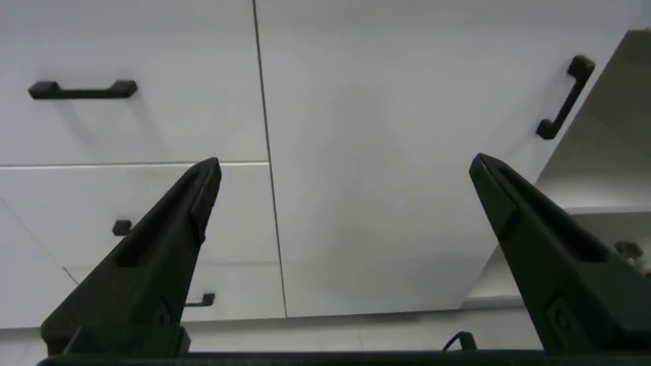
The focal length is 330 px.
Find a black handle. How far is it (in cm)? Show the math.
Location: (46, 89)
Opposite edges: (28, 90), (136, 89)
Span in pixels = sqrt((136 - 28)**2 + (90 - 89)**2) = 108 px
Actual span ~ 10.8 cm
Depth = focal length * actual span / span in pixels = 330 * 10.8 / 108 = 33.0 cm
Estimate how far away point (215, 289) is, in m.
0.63
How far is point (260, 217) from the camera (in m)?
0.51
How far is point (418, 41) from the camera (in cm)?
34.5
